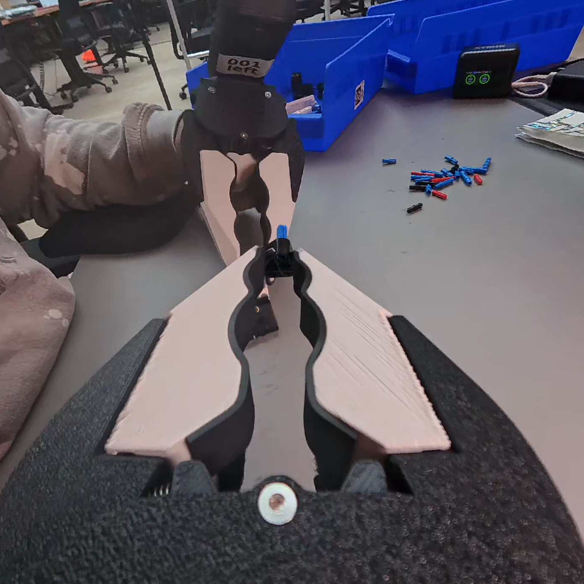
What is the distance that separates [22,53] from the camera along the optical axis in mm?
3528

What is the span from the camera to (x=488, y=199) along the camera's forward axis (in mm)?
333

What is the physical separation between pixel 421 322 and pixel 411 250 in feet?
0.261

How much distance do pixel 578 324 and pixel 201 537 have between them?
0.873ft

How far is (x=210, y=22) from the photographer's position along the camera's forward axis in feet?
8.592

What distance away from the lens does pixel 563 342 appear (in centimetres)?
21.9

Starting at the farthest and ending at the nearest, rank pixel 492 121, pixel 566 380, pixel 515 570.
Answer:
pixel 492 121 → pixel 566 380 → pixel 515 570

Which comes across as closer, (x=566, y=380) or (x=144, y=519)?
(x=144, y=519)

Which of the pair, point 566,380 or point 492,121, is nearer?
point 566,380

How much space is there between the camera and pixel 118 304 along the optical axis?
0.299m

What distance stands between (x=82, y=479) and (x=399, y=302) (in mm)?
233

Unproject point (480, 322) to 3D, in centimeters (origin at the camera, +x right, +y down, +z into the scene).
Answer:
(12.7, 2.0, 23.7)

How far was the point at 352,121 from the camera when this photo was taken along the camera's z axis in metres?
0.511

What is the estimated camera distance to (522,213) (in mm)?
312

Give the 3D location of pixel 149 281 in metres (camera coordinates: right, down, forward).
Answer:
(-0.135, -0.011, 0.315)

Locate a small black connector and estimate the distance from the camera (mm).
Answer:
(279,265), 144 mm

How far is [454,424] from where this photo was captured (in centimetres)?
6.9

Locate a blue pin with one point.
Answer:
(281,232)
